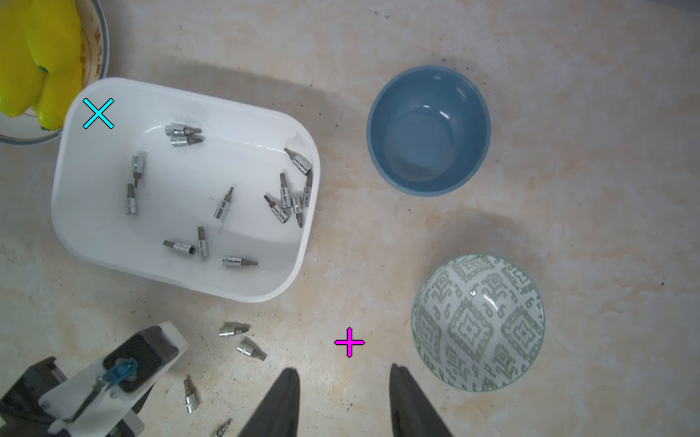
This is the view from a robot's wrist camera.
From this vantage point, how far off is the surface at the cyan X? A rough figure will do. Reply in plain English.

In camera coordinates, the surface at the cyan X has a depth of 0.24 m.

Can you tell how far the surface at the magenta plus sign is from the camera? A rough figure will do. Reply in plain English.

The z-distance from the camera to the surface at the magenta plus sign is 0.28 m.

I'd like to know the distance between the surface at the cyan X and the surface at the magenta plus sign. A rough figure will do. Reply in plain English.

The segment joining the surface at the cyan X and the surface at the magenta plus sign has a length of 0.34 m.

